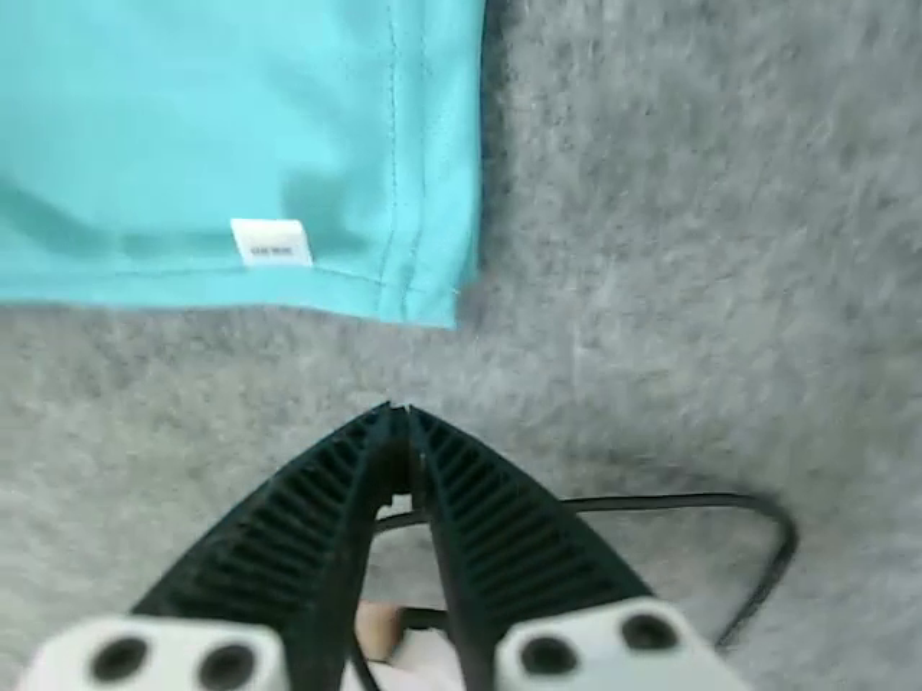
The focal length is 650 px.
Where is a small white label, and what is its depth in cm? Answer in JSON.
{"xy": [270, 242], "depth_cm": 15.3}
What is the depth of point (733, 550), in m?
0.200
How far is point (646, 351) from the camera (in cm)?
17.2
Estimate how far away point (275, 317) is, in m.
0.173
